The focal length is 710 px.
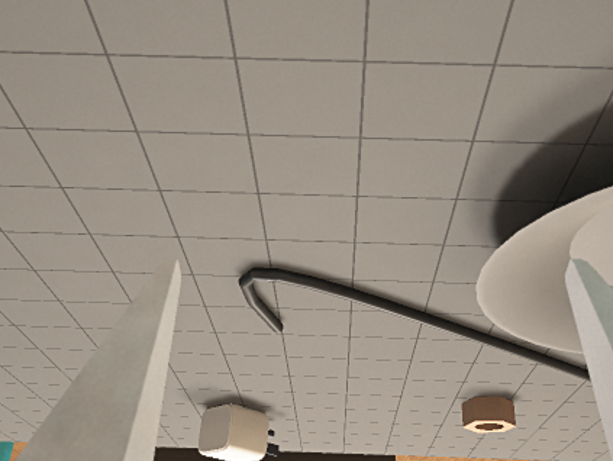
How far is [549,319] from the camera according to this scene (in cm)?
26.6

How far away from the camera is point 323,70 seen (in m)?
0.172

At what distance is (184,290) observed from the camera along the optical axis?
0.295 meters

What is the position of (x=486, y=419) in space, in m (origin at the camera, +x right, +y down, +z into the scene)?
(0.100, 0.104, 0.399)

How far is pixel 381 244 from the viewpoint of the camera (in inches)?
9.86

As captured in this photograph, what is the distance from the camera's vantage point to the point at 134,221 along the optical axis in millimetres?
245

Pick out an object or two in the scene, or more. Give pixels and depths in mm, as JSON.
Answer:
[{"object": "plug", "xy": [235, 434], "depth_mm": 430}]

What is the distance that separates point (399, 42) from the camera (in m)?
0.162

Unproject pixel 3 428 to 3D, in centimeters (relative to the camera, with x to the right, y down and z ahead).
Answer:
(-21.4, 13.9, 52.7)

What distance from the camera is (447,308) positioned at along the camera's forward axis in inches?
11.70

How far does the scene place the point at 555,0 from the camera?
14.8 centimetres
